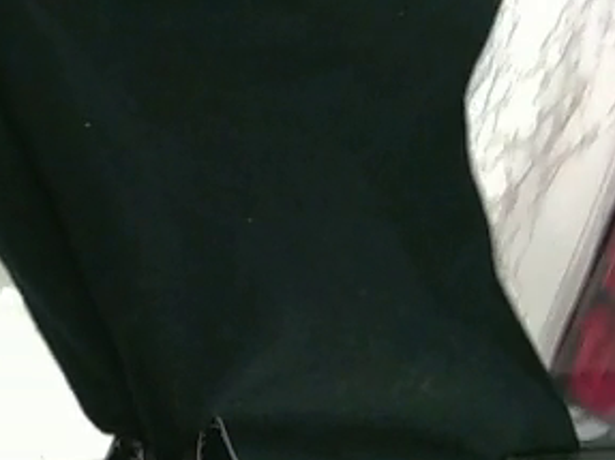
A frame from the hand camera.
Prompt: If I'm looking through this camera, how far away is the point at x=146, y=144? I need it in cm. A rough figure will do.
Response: ~21 cm

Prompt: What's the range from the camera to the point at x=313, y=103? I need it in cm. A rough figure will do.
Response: ~26 cm

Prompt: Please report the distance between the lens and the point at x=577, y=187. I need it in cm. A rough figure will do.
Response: ~54 cm

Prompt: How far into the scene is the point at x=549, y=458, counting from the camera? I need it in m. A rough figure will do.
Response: ~0.31 m

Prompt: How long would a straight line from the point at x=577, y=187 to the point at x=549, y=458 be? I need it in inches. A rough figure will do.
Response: ~10 in

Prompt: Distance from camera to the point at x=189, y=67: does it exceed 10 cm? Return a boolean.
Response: True

